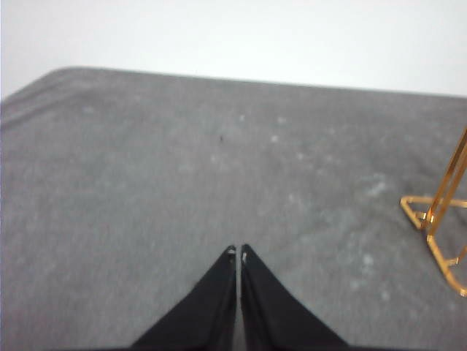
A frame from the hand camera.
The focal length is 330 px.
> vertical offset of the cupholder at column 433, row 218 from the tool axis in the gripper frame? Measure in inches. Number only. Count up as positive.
-3.1
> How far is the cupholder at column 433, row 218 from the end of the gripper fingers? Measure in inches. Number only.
10.7
